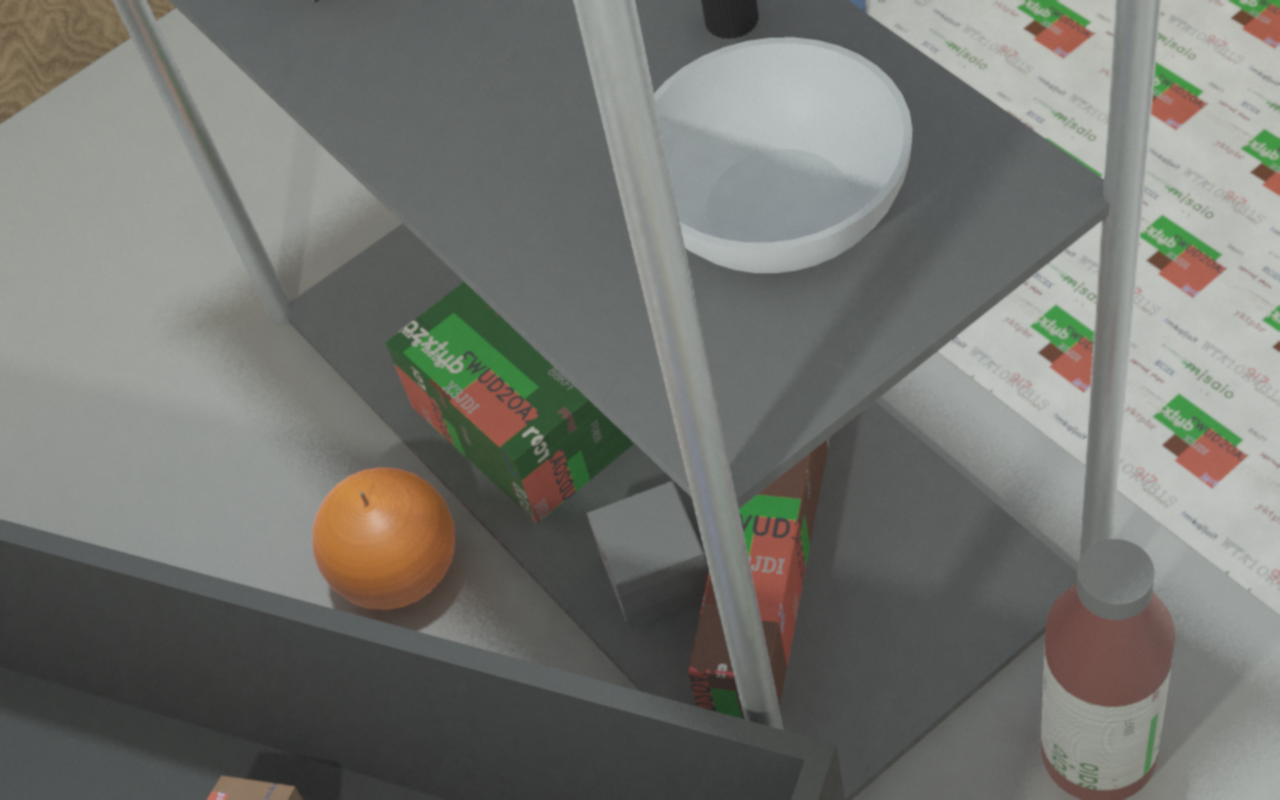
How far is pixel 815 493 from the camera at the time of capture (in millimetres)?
1006

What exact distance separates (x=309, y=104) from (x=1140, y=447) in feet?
4.768

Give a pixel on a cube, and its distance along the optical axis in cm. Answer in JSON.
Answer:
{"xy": [650, 554], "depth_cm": 96.2}

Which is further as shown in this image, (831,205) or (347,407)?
(347,407)

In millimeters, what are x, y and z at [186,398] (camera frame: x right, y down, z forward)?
(-258, -1, 1127)

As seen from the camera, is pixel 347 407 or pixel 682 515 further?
pixel 347 407

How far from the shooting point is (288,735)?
963mm

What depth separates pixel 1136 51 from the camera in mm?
661

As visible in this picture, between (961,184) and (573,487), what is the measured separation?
356 mm

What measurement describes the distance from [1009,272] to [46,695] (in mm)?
573

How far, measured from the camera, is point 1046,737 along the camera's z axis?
0.899 meters

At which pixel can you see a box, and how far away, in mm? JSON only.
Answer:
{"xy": [503, 403], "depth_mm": 1005}

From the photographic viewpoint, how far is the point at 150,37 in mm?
960

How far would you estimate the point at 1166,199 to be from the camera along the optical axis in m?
2.282

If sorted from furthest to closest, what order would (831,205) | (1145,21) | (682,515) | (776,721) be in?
(682,515) → (776,721) → (831,205) → (1145,21)

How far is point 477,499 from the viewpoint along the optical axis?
105.0 centimetres

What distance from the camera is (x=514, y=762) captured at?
2.888 feet

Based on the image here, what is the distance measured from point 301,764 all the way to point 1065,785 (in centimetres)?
36.9

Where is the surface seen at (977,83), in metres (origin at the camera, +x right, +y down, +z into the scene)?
(0.413, -0.387, 2.427)
